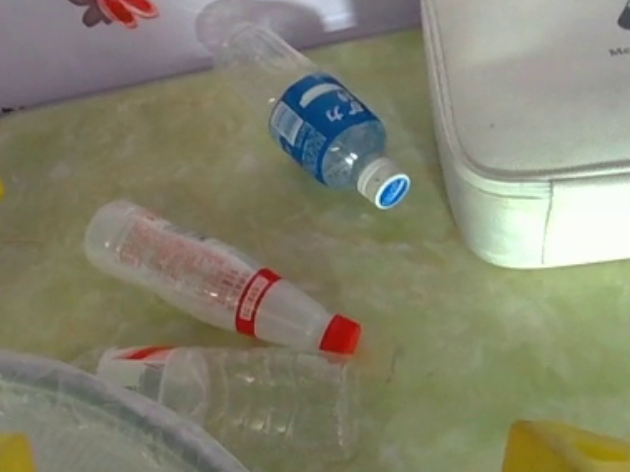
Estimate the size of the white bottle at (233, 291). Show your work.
True size ≈ 20.5 cm
Endpoints: (92, 222), (353, 350)
Apparent size = √((353 - 92)² + (350 - 222)²) = 291 px
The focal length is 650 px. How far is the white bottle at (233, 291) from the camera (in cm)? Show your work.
Depth = focal length · true size / apparent size = 650 · 20.5 / 291 = 45.8 cm
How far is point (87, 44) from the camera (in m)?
0.623
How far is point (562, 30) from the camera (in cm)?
40.4
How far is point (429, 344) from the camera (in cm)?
41.4
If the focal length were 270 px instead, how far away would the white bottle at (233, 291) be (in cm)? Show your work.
Depth = focal length · true size / apparent size = 270 · 20.5 / 291 = 19.0 cm
